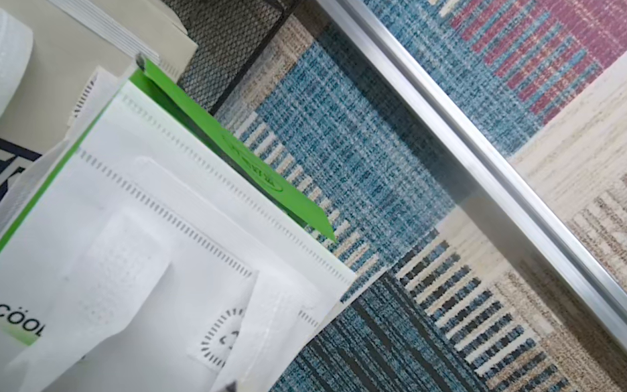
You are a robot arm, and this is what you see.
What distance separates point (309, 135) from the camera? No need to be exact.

around 0.48 meters

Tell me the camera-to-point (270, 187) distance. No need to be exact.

around 0.20 meters

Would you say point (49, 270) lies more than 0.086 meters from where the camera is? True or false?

true

